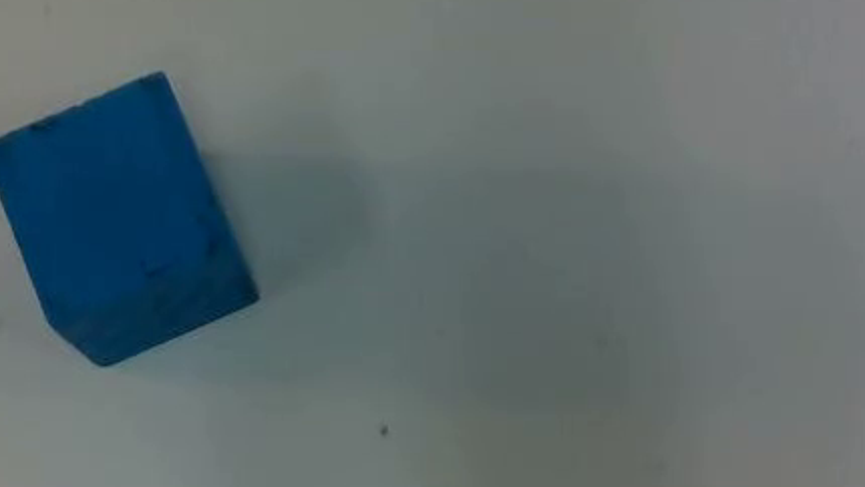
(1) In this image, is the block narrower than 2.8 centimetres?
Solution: No.
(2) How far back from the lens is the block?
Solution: Roughly 29.5 centimetres.
